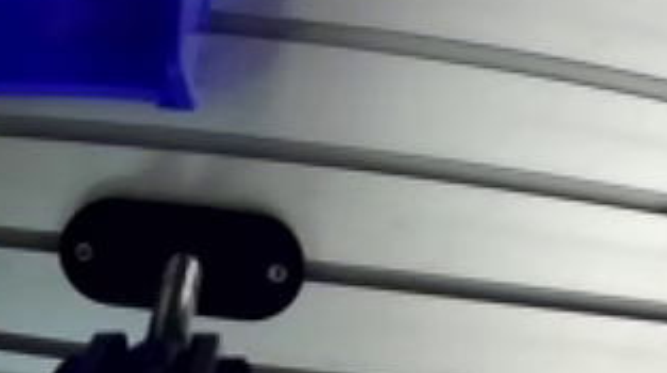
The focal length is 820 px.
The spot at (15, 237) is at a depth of 0.346 meters.
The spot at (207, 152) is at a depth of 0.338 meters.
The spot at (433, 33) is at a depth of 0.330 meters.
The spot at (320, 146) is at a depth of 0.343 meters.
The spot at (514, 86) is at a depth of 0.335 meters.
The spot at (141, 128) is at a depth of 0.338 meters.
